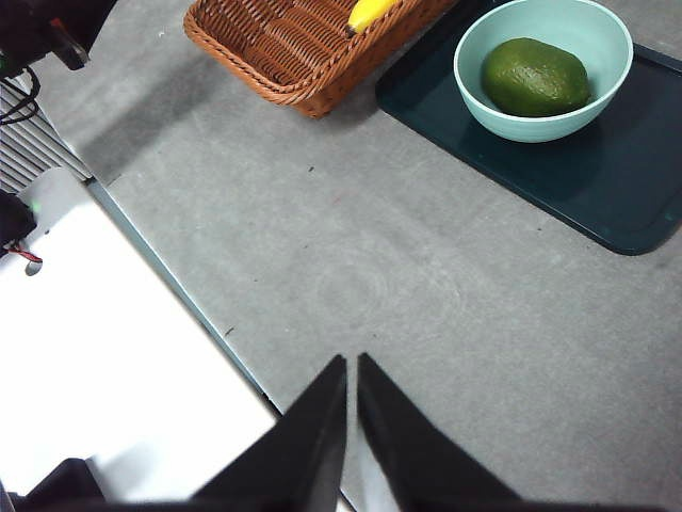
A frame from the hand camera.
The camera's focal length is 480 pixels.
For the black tray at <607, 181> versus the spot at <208, 213>, closer to the camera is the black tray at <607, 181>.
From the lens, the teal bowl at <540, 120> is about 32.4 cm away.
From where the picture was taken, the dark-green avocado at <535, 78> is about 34.5 cm away.
Looking at the spot at <574, 37> and the spot at <95, 60>, the one further back is the spot at <95, 60>.
A string stretched from the dark-green avocado at <535, 78> to the black tray at <607, 181> would measure 9.2 cm.
In the depth comparison of the spot at <455, 484> and the spot at <208, 223>, the closer one is the spot at <455, 484>.
